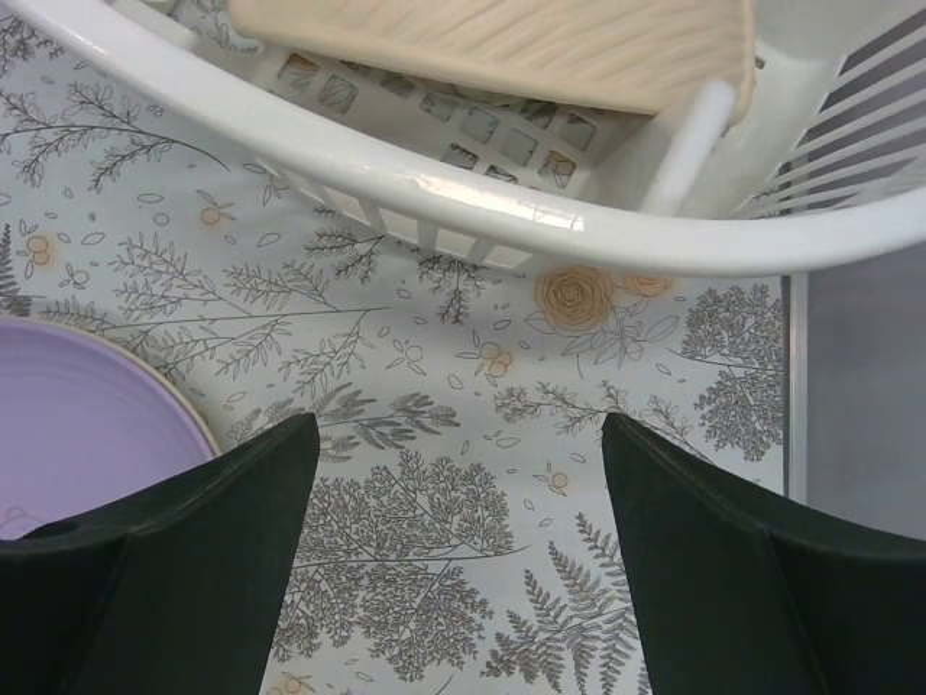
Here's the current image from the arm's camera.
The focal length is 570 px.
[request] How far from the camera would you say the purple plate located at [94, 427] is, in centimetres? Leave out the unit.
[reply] 24.4
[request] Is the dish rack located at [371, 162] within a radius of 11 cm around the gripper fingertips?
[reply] Yes
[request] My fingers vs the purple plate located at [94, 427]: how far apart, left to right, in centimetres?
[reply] left: 15.9
